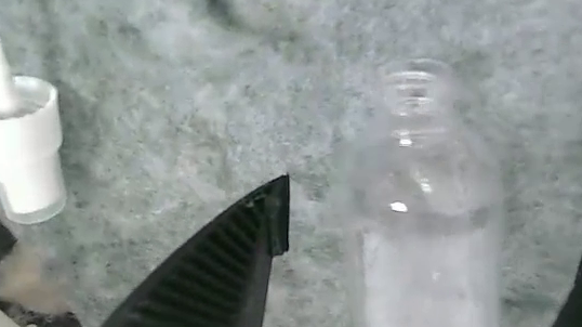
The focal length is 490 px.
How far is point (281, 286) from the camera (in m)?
0.17
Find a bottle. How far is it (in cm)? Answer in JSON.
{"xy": [422, 192], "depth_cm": 15.1}
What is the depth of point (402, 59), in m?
0.13
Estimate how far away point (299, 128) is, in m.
0.14
